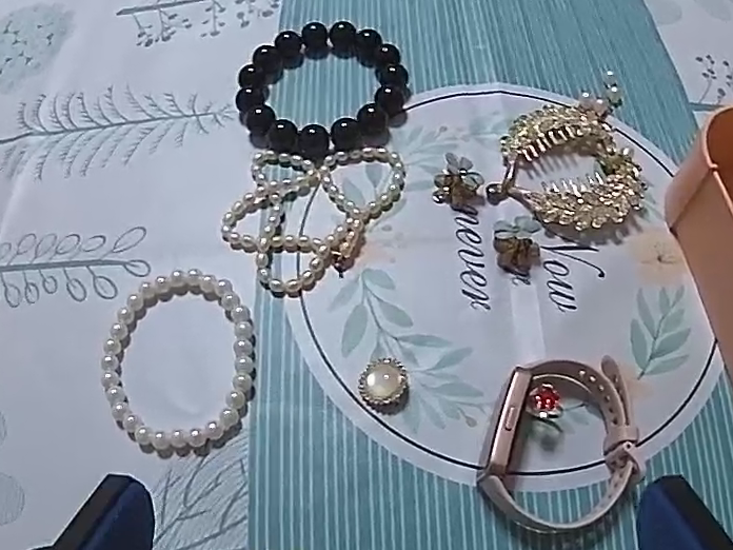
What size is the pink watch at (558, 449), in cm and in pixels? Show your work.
Real size: about 6.8 cm
Edge pixels: (556, 359), (560, 532)
Size in the image = sqrt((560 - 556)^2 + (532 - 359)^2) = 173 px
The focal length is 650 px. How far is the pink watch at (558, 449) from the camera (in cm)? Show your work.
Depth = focal length * real size / size in the image = 650 * 6.8 / 173 = 25.5 cm
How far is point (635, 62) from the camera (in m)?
0.342
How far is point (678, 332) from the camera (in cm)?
26.7
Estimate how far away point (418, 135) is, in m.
0.309
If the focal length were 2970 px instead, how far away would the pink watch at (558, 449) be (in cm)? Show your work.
Depth = focal length * real size / size in the image = 2970 * 6.8 / 173 = 116.7 cm
